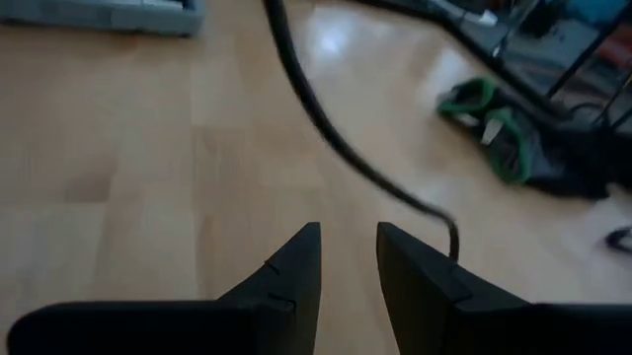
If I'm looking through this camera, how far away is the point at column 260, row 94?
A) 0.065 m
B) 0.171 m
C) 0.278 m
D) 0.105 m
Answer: C) 0.278 m
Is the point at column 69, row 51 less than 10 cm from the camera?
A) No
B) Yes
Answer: A) No
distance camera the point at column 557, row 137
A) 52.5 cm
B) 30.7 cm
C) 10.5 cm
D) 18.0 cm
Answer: B) 30.7 cm
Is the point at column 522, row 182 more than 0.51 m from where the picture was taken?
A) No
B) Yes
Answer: A) No
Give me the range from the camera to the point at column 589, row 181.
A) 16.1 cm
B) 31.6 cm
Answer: B) 31.6 cm
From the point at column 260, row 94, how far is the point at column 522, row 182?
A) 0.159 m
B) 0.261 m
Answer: B) 0.261 m
